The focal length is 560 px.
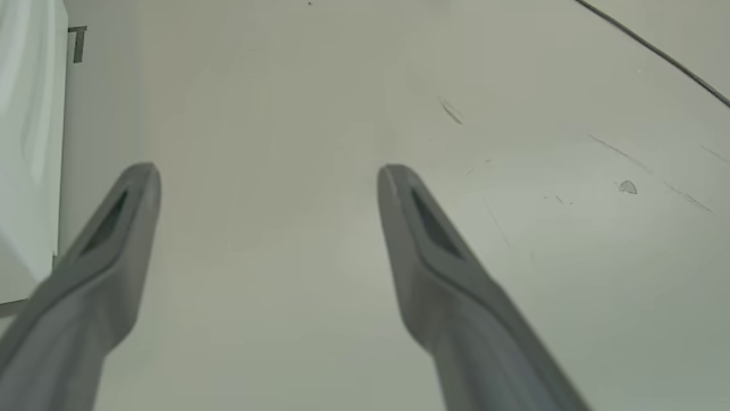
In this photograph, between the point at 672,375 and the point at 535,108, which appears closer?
the point at 672,375

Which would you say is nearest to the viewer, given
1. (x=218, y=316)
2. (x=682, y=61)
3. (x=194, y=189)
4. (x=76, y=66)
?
(x=218, y=316)

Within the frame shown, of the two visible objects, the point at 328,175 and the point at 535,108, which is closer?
the point at 328,175

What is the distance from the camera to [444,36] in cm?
77.6

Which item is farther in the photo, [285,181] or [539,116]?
[539,116]

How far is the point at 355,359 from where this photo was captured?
49.0 centimetres

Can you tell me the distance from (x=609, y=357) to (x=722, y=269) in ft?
0.533

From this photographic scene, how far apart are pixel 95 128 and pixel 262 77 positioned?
8.54 inches

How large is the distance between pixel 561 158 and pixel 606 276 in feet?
0.485

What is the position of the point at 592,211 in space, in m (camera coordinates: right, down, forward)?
(0.225, 0.004, 0.626)

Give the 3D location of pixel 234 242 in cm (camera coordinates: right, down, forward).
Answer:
(-13.0, 3.6, 54.1)

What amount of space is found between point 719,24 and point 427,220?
3.011 ft

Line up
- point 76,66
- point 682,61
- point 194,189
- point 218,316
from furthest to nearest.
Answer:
point 682,61 > point 76,66 > point 194,189 > point 218,316

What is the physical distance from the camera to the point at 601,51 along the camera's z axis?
0.790 m

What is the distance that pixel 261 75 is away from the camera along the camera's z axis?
692 mm

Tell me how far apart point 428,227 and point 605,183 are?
0.596 metres

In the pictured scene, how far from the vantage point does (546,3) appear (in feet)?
2.782

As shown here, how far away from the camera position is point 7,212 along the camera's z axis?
14.57 inches

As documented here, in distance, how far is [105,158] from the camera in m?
0.578

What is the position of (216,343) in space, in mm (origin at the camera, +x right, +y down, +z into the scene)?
(-130, 121, 477)

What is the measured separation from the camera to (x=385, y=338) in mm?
506

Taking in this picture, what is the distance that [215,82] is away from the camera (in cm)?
67.4

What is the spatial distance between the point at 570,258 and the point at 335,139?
0.870 ft
